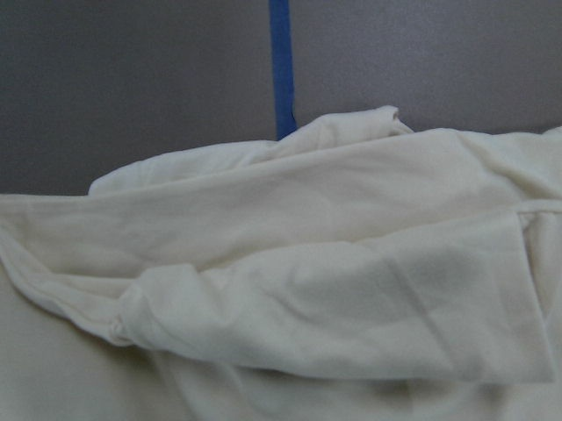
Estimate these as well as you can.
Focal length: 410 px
Query: Does the spot at pixel (253, 295) lie beyond 22 cm of the camera? Yes or no?
Result: No.
Query: Who is nearer to the camera, the spot at pixel (433, 200) or the spot at pixel (473, 243)? Answer in a sentence.
Result: From the camera's viewpoint, the closer of the spot at pixel (433, 200) and the spot at pixel (473, 243) is the spot at pixel (473, 243).
Query: Would you say the spot at pixel (289, 363) sits under 10 cm away from the camera? Yes or no?
Result: No.
Query: Is the spot at pixel (539, 14) nearer the camera than the spot at pixel (460, 218) is? Yes or no?
Result: No.
Query: what depth is the spot at pixel (109, 319) at
Answer in a sentence.
Result: In camera coordinates, the spot at pixel (109, 319) has a depth of 17 cm.
Query: Straight-line distance, the spot at pixel (539, 14) to the spot at pixel (109, 319)? Answer in a sentence.
Result: The spot at pixel (539, 14) and the spot at pixel (109, 319) sit about 25 cm from each other.
Query: How far apart, point to point, are the spot at pixel (433, 200) and the spot at pixel (253, 295)? Answer in a sentence.
Result: The straight-line distance between the spot at pixel (433, 200) and the spot at pixel (253, 295) is 9 cm.
